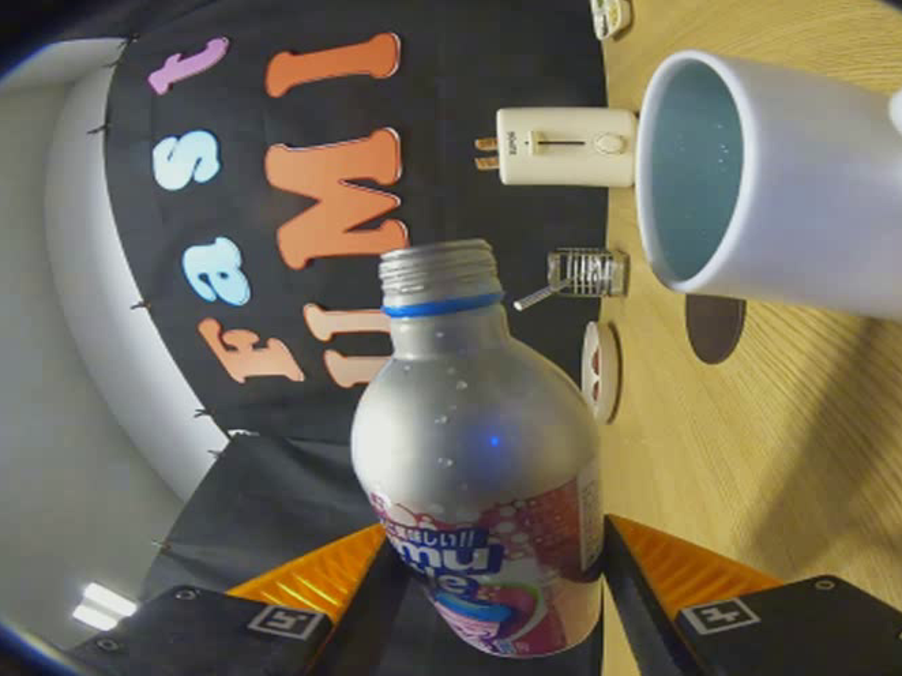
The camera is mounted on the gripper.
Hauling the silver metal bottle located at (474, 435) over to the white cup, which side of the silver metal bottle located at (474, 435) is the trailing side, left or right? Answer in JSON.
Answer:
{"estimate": "left"}
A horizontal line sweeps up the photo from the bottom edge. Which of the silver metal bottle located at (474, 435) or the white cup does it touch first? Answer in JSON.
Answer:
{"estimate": "the silver metal bottle"}
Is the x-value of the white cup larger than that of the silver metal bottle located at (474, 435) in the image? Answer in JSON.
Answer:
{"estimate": "yes"}
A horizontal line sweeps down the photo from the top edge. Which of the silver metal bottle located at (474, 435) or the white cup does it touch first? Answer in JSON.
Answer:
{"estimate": "the white cup"}
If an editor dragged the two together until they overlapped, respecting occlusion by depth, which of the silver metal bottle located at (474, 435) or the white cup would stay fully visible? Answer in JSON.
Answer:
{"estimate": "the white cup"}
